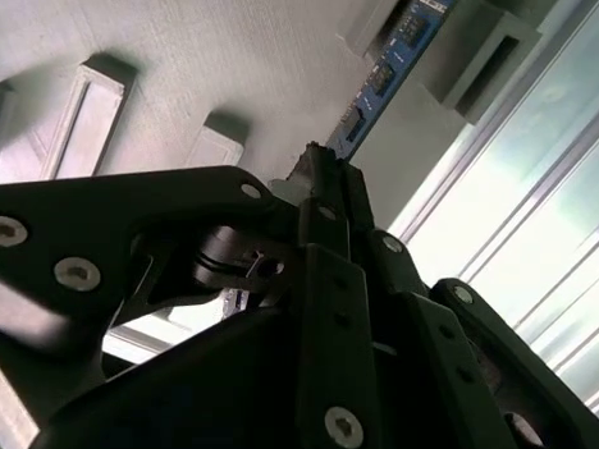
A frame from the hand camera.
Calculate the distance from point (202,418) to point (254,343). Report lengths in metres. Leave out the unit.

0.018

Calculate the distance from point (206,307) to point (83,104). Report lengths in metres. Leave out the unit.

0.115

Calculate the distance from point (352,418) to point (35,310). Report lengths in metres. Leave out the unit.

0.045

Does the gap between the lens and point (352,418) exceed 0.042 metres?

yes

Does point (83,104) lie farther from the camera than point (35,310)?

yes

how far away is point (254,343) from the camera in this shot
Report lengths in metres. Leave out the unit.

0.082

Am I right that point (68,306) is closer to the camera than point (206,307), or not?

yes

